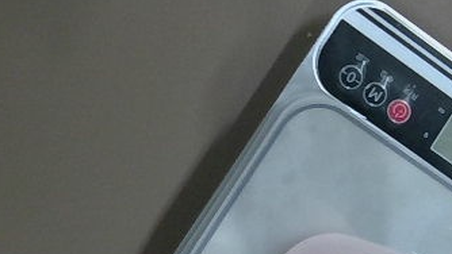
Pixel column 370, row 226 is 37 millimeters above the table.
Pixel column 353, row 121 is 35 millimeters above the table.
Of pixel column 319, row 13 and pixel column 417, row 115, pixel column 319, row 13 is lower.
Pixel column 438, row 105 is 21 millimeters above the table.
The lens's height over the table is 314 millimeters.
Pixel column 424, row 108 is 21 millimeters above the table.
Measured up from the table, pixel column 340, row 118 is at 35 millimeters.
